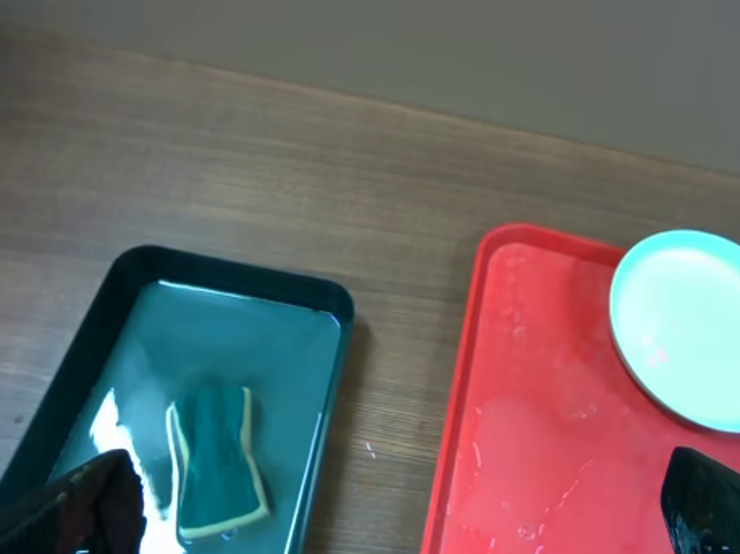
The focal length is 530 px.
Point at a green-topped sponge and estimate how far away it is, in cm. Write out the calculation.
Location: (220, 503)
Opposite edges: (203, 389), (225, 529)
Span in the image = sqrt((225 - 203)^2 + (529 - 389)^2) = 142 px
True span: about 9.2 cm
Depth = focal length * true span / span in the image = 530 * 9.2 / 142 = 34.3 cm
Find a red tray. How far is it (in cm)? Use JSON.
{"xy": [558, 438], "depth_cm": 40.6}
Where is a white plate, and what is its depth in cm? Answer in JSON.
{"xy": [710, 322], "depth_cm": 47.5}
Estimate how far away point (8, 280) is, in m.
0.415
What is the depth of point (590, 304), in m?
0.473
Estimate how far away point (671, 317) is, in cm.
47.2
